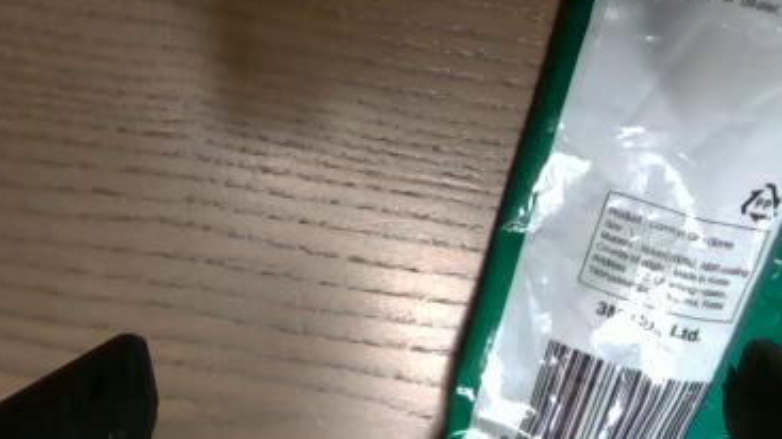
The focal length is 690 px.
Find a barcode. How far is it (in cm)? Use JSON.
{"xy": [610, 418], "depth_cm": 15.2}
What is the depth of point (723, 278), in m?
0.140
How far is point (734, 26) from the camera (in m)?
0.124
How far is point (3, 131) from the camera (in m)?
0.139
